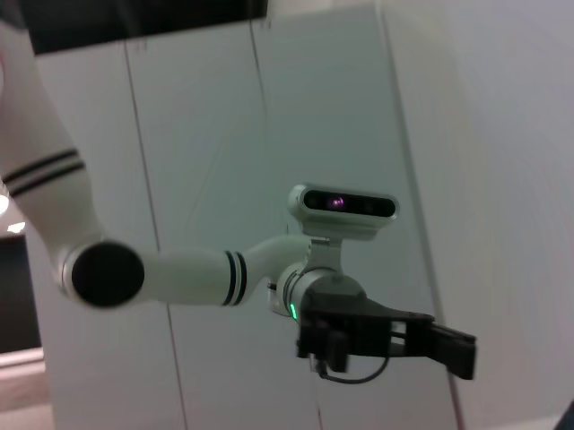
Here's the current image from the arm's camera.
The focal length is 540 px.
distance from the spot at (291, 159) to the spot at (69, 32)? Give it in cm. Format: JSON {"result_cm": 362.5}
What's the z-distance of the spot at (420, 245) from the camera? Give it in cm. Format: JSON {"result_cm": 154.3}
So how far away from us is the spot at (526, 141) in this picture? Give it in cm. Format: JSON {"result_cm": 92.5}
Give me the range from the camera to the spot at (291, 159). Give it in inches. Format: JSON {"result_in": 61.7}
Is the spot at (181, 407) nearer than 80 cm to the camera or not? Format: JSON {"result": false}
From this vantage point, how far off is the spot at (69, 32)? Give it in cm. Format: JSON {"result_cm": 442.4}
